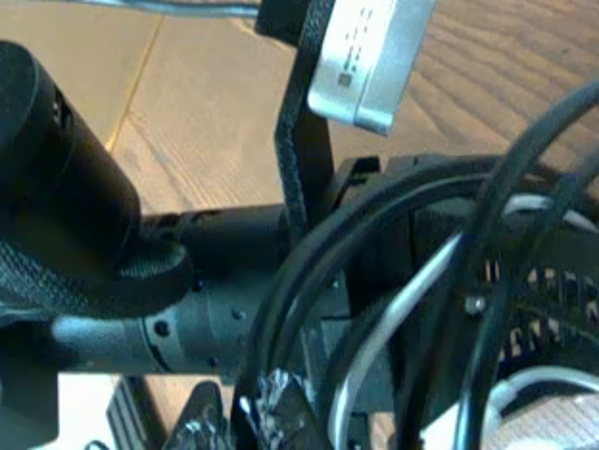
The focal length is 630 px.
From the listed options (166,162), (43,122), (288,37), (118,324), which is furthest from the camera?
(166,162)

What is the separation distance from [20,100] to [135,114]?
2.522ft

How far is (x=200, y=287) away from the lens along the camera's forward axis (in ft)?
0.608

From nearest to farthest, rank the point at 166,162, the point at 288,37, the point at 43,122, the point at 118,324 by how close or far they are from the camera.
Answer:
the point at 43,122
the point at 288,37
the point at 118,324
the point at 166,162

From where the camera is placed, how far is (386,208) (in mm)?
143

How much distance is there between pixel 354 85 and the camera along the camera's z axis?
161 millimetres

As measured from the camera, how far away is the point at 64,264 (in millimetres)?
156

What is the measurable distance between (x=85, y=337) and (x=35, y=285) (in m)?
0.046

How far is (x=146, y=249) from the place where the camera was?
0.183 meters

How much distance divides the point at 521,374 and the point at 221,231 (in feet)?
0.302

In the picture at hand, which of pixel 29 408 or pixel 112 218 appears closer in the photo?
pixel 112 218

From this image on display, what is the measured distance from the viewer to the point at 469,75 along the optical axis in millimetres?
403

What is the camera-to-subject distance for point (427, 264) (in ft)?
0.497

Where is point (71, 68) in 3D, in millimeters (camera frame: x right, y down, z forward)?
(-327, -225, 861)

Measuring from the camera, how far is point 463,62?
0.408 meters

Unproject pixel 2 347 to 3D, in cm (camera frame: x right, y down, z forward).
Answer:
(-9.1, 3.8, 18.4)

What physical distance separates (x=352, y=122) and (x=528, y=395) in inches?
3.55

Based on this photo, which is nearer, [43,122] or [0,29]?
[43,122]

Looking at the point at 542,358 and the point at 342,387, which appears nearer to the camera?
the point at 342,387

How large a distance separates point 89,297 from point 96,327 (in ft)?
0.103

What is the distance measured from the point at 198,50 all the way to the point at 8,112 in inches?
24.86

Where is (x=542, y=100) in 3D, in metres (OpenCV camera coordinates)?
(0.133, -0.069, 0.357)

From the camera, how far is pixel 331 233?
5.21 inches
